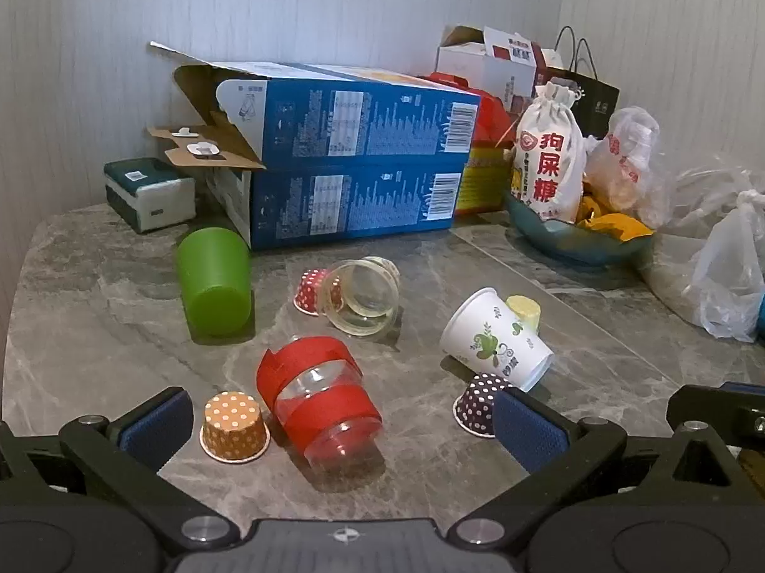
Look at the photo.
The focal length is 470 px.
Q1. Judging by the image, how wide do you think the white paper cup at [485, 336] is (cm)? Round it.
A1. 6

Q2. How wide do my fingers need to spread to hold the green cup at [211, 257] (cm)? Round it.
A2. 6

